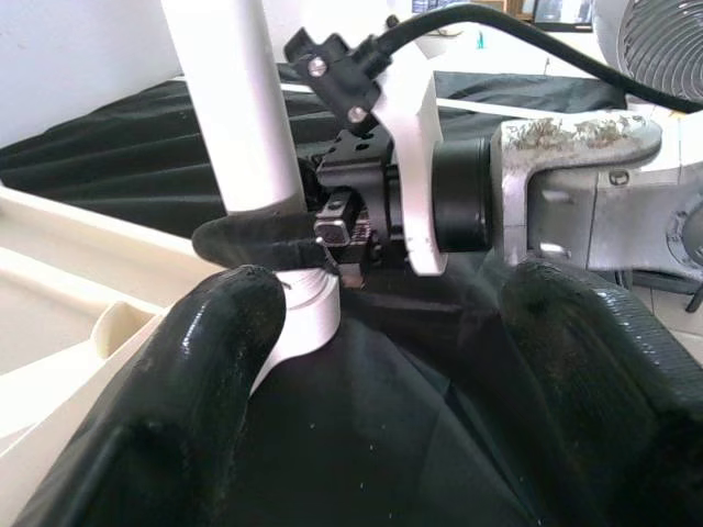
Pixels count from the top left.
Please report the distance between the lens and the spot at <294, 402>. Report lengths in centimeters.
Around 24.8 cm
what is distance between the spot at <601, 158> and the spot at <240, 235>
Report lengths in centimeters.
Around 14.5 cm
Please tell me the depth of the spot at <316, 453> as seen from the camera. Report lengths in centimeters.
Around 22.3 cm
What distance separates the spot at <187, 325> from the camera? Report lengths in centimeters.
Around 7.0 cm
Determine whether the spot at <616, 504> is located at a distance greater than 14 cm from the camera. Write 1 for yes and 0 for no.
0
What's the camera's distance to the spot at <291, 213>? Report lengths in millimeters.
Around 198 mm
